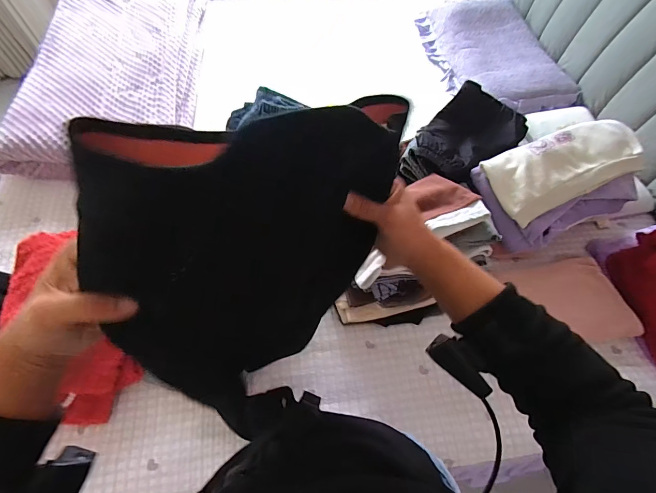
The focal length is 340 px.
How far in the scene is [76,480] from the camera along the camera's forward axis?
0.294 m

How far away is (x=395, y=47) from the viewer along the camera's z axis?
1611 millimetres

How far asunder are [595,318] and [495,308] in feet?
2.630

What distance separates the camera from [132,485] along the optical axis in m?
0.744

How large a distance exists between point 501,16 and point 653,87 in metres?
0.781

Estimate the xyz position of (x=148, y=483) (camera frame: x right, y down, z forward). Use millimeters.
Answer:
(-388, 514, 741)

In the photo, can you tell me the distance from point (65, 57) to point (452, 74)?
1485 millimetres

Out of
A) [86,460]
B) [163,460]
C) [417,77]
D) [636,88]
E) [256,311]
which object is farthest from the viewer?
[417,77]

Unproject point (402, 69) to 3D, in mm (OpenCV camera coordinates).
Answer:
(339, -794, 1543)

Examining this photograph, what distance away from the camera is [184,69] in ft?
4.261

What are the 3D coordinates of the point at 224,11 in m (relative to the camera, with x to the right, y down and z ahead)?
(-0.469, -1.068, 1.581)

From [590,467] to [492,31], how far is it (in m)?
1.863

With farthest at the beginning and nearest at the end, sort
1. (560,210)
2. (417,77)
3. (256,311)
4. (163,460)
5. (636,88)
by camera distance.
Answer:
(417,77), (636,88), (560,210), (163,460), (256,311)

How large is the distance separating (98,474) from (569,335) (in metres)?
0.936

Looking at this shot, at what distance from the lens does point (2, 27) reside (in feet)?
6.557

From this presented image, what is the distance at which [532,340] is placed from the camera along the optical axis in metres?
0.318

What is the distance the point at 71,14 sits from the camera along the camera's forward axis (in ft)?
4.511

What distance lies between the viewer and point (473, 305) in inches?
13.17

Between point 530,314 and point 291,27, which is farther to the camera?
point 291,27

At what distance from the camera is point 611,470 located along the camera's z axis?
9.77 inches

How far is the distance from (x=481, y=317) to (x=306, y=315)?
27.5 centimetres

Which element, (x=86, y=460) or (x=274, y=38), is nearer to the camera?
(x=86, y=460)

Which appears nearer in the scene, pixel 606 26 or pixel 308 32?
pixel 606 26
